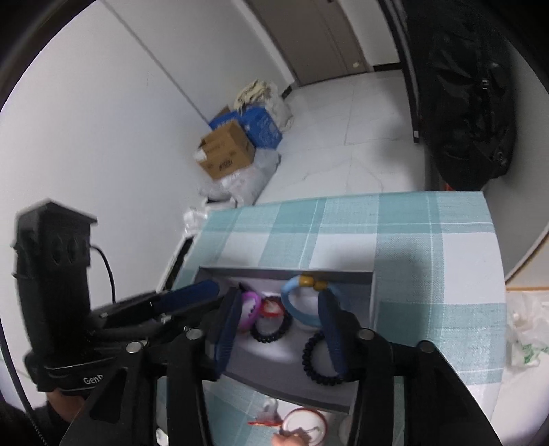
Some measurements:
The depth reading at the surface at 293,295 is 8.3 inches.
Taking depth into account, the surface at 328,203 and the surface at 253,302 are 6.1 inches apart.
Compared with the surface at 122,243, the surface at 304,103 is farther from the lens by 32.5 inches.
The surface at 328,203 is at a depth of 10.6 inches.
